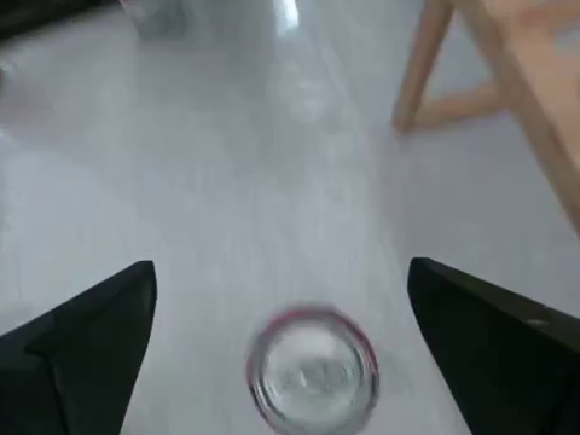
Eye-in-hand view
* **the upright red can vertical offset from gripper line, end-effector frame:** Down: 15.6cm
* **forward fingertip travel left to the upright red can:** 14.3cm
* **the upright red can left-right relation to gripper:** Right
